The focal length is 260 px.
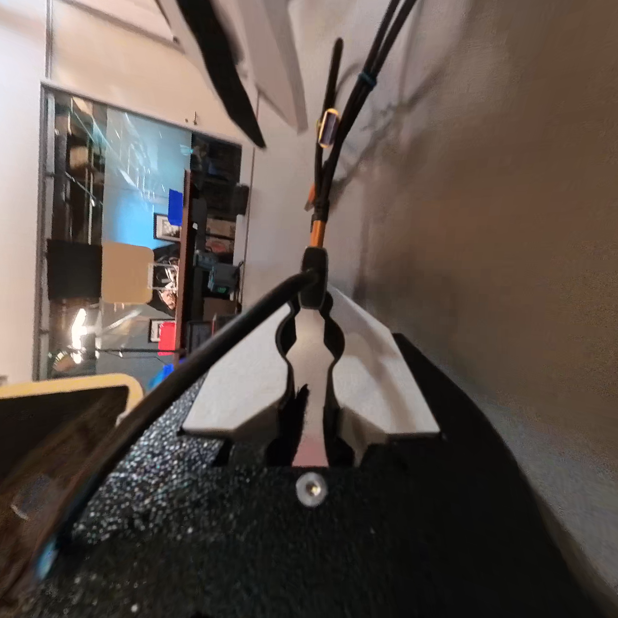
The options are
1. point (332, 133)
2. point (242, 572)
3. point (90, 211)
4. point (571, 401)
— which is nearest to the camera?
point (242, 572)

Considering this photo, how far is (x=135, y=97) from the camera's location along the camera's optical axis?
10.470ft

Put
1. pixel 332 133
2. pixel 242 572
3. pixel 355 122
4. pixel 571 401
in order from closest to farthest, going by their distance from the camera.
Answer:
pixel 242 572
pixel 571 401
pixel 332 133
pixel 355 122

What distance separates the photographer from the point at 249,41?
0.315 feet

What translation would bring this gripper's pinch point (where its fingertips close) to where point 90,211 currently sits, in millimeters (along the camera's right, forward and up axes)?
(-2684, 3034, 1177)

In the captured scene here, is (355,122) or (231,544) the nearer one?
(231,544)

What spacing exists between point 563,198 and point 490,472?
0.073 metres

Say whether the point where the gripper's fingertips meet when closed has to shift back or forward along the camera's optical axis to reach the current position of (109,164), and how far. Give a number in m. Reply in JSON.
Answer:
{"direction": "forward", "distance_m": 3.045}

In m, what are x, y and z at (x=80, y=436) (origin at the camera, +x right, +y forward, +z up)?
(-0.329, 0.374, -0.184)

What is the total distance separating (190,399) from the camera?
71 millimetres

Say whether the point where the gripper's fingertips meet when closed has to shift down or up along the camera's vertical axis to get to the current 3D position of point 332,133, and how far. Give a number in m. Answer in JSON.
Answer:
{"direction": "up", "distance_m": 0.070}

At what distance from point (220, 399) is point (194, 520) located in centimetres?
2.9

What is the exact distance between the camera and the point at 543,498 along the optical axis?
0.228 ft

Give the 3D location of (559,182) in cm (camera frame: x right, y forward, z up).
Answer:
(6.8, 7.1, 3.5)

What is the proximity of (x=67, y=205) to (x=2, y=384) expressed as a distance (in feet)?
7.074

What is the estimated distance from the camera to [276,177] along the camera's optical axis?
0.333 m

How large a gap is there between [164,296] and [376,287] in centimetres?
194.6

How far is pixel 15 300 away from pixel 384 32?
14.172ft

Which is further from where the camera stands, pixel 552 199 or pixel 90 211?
pixel 90 211

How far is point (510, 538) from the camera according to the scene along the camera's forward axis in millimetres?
47

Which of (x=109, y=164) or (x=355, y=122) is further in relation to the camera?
(x=109, y=164)

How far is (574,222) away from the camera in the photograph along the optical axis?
6.7 cm

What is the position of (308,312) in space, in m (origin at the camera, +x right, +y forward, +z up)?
(0.000, 0.217, -0.003)

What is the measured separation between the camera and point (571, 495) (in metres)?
0.065

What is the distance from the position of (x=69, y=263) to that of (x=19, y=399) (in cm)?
122.1

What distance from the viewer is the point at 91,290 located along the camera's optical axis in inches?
54.29

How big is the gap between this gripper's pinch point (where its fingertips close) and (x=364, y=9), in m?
0.180
